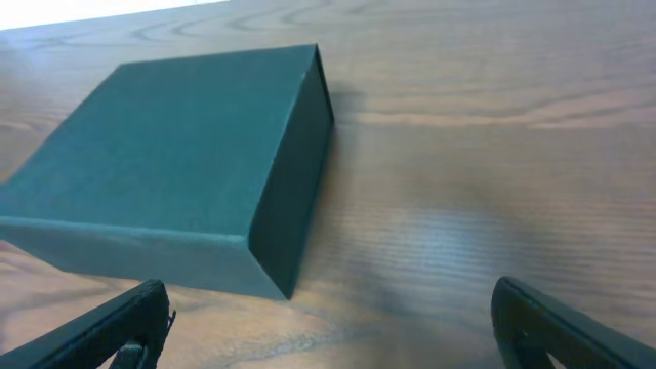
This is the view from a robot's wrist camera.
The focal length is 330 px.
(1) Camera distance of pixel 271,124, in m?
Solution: Estimated at 0.215 m.
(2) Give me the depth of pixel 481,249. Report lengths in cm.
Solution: The camera is 22.1 cm from pixel 481,249.
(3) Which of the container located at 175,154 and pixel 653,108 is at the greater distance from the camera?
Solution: My answer is pixel 653,108.
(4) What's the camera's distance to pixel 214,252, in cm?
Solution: 17.8 cm from the camera.
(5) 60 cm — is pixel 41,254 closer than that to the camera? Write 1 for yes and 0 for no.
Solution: 1
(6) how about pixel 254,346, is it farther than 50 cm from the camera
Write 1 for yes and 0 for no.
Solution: 0
